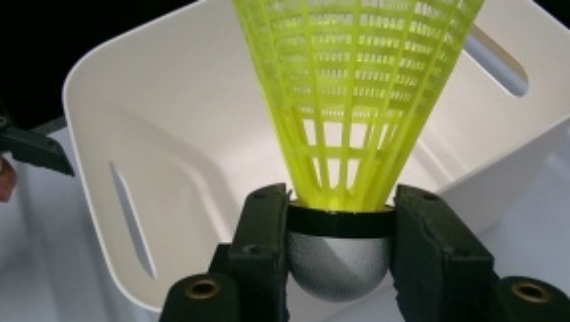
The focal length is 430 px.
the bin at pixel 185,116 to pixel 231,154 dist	62 mm.
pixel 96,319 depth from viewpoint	325 mm.
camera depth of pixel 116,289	336 mm.
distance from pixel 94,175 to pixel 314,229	173 mm.
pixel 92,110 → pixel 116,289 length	149 mm.
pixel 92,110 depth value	267 mm.
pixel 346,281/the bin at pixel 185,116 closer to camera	Pixel 346,281.
